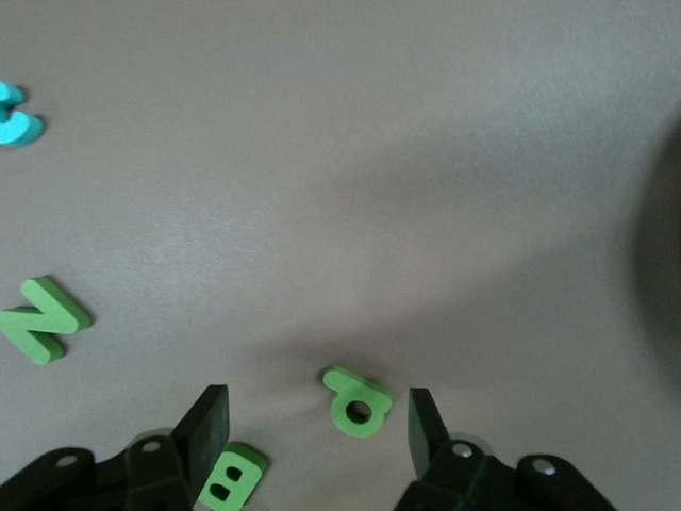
The real-world distance between the surface at 581,227 and the light blue letter at 16,116 is approximately 24 centimetres.
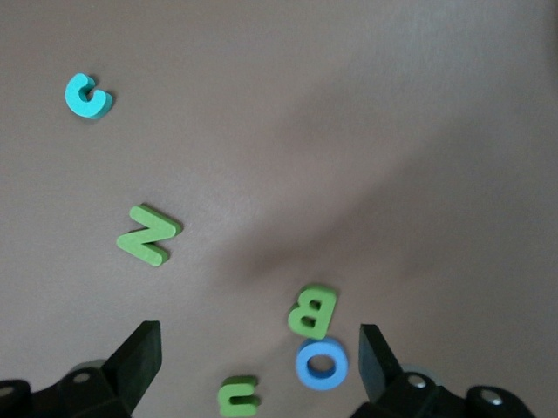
The real-world distance between the surface at 429,172 and the surface at 83,188 is approximately 21 centimetres.
